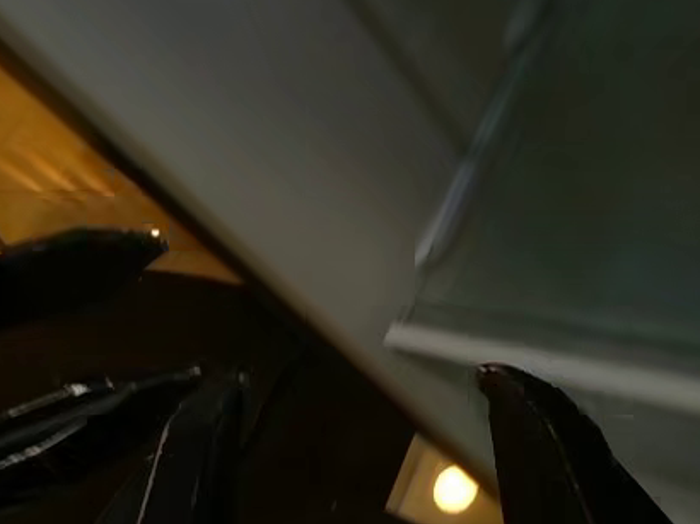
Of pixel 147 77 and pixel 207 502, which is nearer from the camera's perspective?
pixel 207 502

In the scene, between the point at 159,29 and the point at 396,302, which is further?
the point at 396,302

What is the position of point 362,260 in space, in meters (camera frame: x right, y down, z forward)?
(0.006, -0.001, 0.360)

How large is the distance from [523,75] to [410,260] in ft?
0.434

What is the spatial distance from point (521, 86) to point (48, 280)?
0.290 m

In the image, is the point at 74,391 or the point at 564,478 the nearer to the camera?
the point at 564,478

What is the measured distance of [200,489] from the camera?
0.078m

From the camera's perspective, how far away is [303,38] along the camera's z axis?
1.021 feet

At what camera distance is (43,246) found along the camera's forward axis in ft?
0.809

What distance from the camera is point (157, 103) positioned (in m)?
0.265

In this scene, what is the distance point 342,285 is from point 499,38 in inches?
6.83

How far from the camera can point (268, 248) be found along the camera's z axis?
0.319 meters

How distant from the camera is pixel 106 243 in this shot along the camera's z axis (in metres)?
0.260

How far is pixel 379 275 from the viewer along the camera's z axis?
369 mm

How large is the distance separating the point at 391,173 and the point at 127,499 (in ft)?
0.988

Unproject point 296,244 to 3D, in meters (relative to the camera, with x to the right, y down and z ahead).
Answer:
(-0.026, -0.008, 0.330)

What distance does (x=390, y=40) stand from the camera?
34.9 cm

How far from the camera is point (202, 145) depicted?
0.284 m

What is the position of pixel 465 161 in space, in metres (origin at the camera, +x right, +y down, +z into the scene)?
(0.066, -0.058, 0.402)

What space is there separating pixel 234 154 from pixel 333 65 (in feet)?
0.230

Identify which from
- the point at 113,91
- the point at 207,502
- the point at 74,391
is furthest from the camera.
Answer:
the point at 113,91

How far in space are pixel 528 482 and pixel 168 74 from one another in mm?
223

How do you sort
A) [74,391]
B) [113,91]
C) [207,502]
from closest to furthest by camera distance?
[207,502]
[74,391]
[113,91]
